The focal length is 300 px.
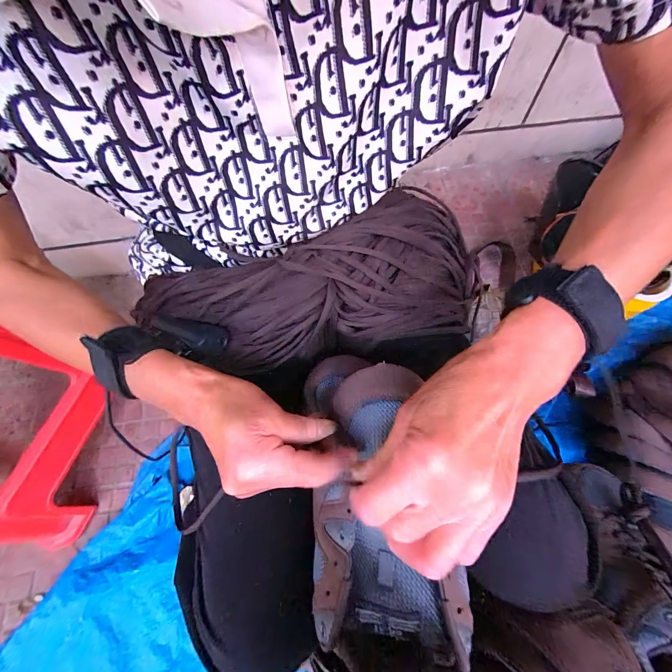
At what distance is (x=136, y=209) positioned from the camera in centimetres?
20.6

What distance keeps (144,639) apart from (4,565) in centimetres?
31.5

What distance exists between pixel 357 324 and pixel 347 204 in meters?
0.11

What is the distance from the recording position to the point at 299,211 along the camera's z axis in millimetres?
229

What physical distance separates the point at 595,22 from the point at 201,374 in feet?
0.99

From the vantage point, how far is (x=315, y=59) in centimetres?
16.5

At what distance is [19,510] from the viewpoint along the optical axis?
0.45m

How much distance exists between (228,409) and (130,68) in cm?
19.3

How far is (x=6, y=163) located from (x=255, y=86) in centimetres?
16.3

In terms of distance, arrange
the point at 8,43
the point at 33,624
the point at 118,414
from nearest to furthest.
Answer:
the point at 8,43 < the point at 33,624 < the point at 118,414

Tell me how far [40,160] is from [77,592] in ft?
2.14

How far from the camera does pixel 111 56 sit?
0.483ft

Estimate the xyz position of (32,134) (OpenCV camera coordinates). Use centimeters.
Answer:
(-15.5, -10.3, 15.1)

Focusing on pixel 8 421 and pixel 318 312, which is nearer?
pixel 318 312

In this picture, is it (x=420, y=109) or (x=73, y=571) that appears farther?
(x=73, y=571)

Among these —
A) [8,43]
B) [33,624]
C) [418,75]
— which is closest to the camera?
[8,43]

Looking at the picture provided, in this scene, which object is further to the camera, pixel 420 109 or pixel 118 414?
pixel 118 414

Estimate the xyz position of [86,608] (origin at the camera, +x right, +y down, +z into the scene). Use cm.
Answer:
(-40.1, 43.8, 47.6)

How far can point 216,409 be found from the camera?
19.3 cm

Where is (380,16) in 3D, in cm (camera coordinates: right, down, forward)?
(2.2, -15.8, 14.7)

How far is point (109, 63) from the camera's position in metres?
0.15

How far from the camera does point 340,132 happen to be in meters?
0.19

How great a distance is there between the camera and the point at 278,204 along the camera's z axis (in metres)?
0.22
